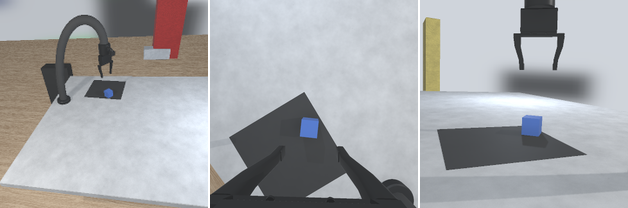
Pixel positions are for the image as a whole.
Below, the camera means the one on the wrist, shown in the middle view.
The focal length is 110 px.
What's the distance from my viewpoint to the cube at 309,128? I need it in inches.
It's about 10.1 inches away.
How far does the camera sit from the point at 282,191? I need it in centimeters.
I'd say 30.0 centimeters.
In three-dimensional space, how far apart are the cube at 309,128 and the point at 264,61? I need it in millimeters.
I get 224 millimeters.
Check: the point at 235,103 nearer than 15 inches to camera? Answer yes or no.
yes
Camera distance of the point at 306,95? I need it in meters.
Roughly 0.299 meters from the viewpoint.
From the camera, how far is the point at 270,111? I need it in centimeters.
Looks like 30.0 centimeters.
